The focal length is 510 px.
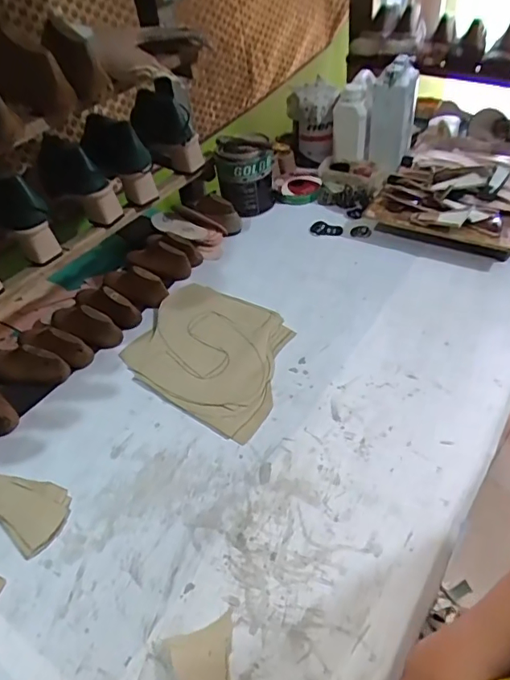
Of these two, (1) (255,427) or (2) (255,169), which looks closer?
(1) (255,427)

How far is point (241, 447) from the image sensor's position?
2.149 ft

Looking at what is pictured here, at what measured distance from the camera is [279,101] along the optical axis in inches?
44.64

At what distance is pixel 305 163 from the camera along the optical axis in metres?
1.12

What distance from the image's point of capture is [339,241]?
3.055 ft

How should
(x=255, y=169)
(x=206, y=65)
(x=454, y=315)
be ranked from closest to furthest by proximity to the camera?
(x=454, y=315) < (x=255, y=169) < (x=206, y=65)

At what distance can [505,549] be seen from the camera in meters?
1.29

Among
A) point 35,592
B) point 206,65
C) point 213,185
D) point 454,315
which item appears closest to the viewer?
point 35,592

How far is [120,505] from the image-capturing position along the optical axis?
612 millimetres

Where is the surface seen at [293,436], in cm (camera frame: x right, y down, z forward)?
(5.0, 12.5, 65.9)

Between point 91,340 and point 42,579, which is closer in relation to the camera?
point 42,579

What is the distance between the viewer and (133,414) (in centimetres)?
70.7

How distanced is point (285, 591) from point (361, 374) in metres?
0.31

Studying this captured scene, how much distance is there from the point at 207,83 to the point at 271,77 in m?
0.29

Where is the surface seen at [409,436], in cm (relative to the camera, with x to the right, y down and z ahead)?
(19.4, 12.2, 63.9)

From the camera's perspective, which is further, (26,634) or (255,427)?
(255,427)

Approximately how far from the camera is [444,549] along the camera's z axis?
0.54 m

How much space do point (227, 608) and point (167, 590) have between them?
0.07m

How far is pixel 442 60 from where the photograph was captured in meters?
1.26

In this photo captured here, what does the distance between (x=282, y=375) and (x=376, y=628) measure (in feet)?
1.10

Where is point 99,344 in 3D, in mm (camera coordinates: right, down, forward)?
(-245, 7, 799)

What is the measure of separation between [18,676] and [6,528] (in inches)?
6.36

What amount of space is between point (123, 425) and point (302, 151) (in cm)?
75.1
